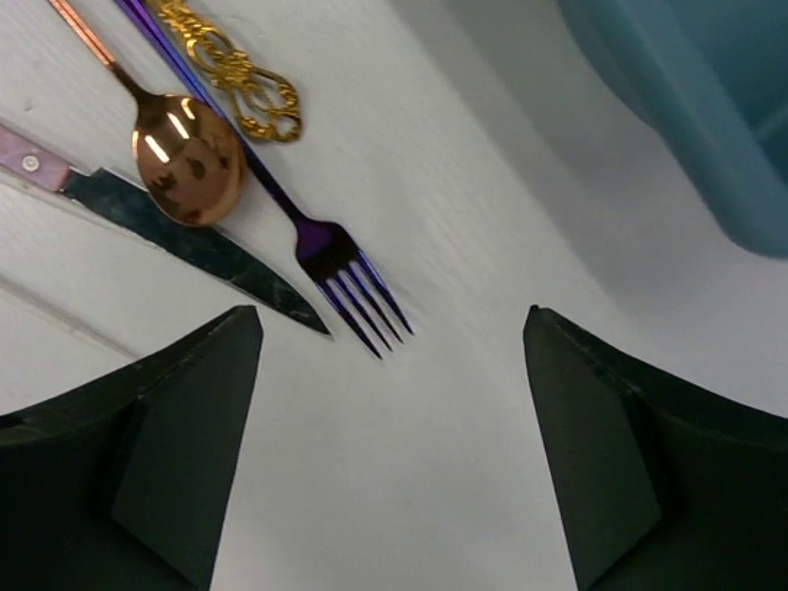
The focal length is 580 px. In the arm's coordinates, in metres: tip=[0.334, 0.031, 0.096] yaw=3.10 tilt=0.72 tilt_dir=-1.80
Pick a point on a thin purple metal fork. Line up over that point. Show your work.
Thin purple metal fork: at (319, 242)
Going straight down, the gripper lands at: (355, 258)
Offset right in the picture ~ -0.014 m
Offset up in the picture ~ 0.007 m
Picture right, in the arm's axes = (cos(yaw), sin(yaw)) = (cos(3.10), sin(3.10)) = (-0.999, 0.042)
Picture up, in the arm's axes = (-sin(yaw), cos(yaw)) = (-0.042, -0.999)
Move = offset right * picture right + offset up * picture up = -0.014 * (-0.999, 0.042) + 0.007 * (-0.042, -0.999) = (0.014, -0.008) m
Target = tip + move = (0.334, 0.031) + (0.014, -0.008) = (0.348, 0.023) m
Length of the move = sqrt(0.014**2 + (-0.008)**2) = 0.016 m
Lined up before moving (within 0.02 m)? 0.016 < 0.02, so yes
